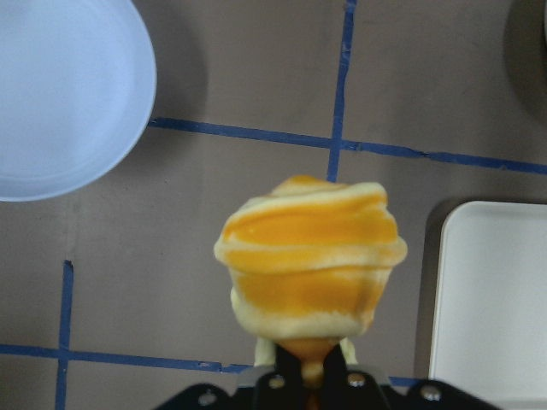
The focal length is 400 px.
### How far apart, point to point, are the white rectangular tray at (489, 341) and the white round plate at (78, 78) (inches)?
19.3

